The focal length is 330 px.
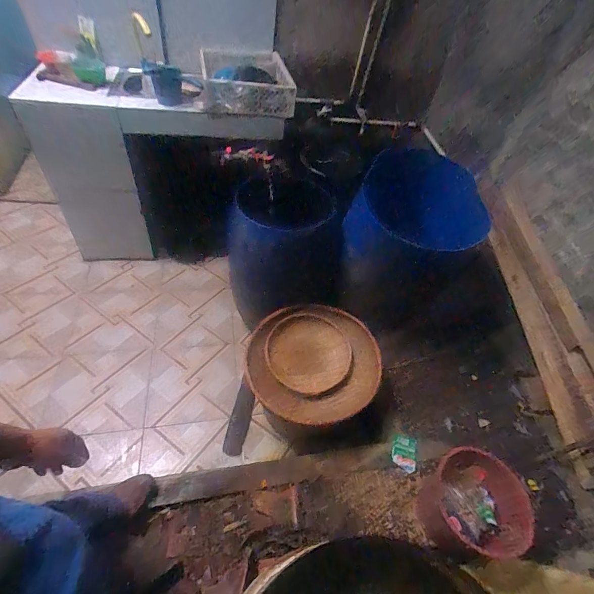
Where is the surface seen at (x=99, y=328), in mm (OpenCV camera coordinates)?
(-992, 156, 1656)

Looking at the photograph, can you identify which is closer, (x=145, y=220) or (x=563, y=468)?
(x=563, y=468)

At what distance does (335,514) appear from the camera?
1.105 m

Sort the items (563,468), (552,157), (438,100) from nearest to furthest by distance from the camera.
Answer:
(563,468) → (552,157) → (438,100)

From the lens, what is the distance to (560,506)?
1279 millimetres

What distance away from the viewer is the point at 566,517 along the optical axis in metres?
1.246

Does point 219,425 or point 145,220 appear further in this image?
point 145,220

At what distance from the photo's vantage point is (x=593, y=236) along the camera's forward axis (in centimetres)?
132.7

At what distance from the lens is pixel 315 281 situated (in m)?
1.921

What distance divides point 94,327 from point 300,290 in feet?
3.644

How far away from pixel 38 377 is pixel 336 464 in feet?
4.327

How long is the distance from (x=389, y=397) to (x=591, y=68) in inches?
65.52

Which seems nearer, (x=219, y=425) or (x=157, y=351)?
(x=219, y=425)

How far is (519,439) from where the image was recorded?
147.7 cm

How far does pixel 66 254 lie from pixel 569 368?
2555mm

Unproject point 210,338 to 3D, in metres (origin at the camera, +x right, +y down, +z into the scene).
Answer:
(-0.454, 0.220, 1.739)

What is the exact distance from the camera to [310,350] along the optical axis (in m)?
1.443

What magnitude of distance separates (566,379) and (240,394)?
140.5cm

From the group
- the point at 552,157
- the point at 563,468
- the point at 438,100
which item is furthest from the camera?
the point at 438,100

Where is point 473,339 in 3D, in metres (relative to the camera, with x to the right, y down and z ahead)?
(0.885, 0.212, 1.659)

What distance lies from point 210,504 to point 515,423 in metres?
1.358

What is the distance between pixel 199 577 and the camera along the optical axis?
3.280 ft

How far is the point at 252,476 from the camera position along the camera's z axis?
117.5 centimetres
